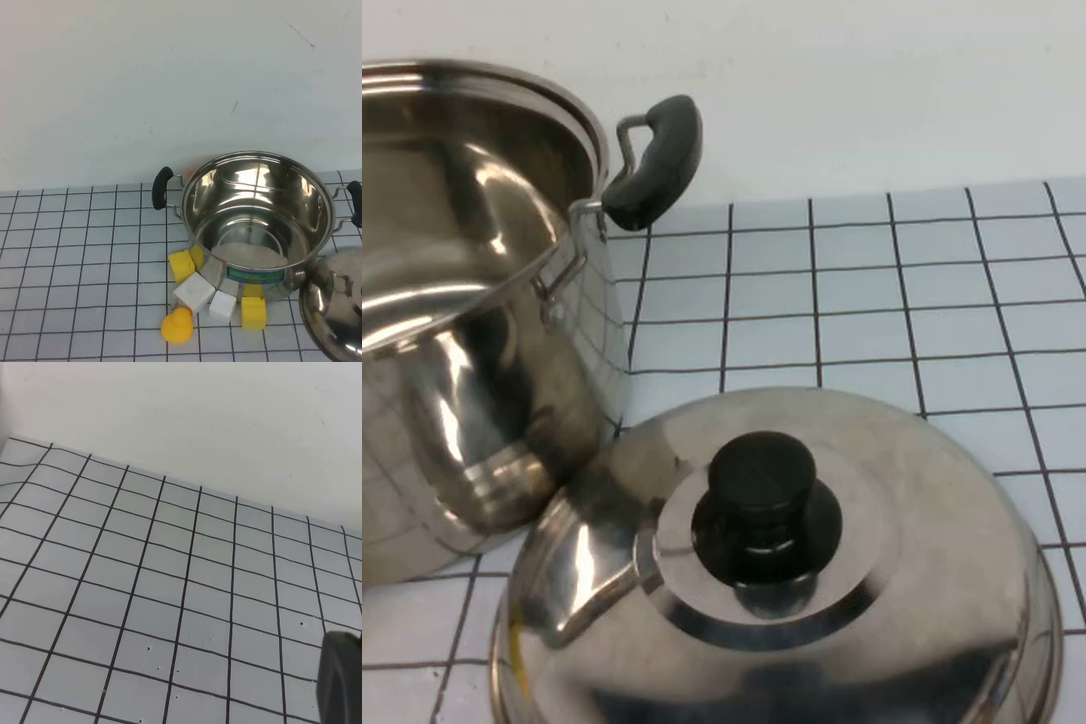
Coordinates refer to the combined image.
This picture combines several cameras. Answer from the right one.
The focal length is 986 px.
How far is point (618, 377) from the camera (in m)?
0.45
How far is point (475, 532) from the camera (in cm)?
40.1
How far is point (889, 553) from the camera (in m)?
0.36
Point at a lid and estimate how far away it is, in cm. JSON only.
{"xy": [786, 577], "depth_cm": 34.1}
